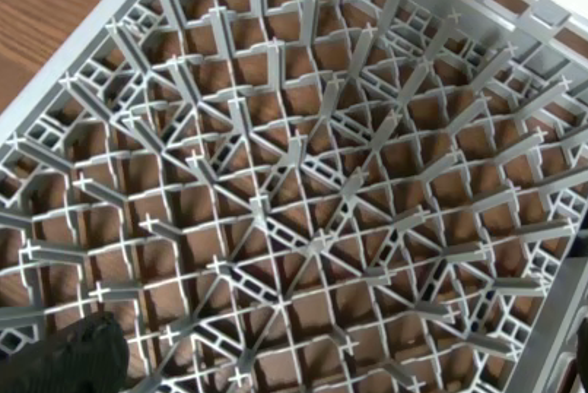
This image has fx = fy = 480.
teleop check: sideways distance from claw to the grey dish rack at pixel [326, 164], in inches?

left by 0.8

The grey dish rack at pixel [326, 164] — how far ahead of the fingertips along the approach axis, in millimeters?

324

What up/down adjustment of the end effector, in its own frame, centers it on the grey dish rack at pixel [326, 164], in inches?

down by 4.4

